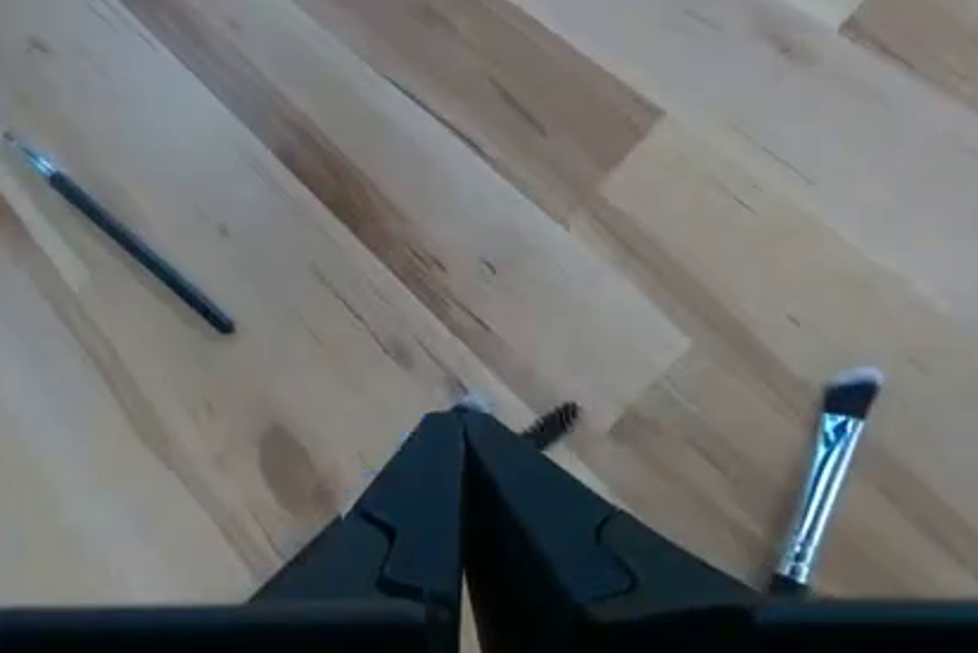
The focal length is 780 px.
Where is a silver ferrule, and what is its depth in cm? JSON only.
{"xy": [839, 430], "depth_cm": 18.7}
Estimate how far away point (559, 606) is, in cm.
6.4
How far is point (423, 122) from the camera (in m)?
0.247
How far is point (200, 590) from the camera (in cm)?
24.0
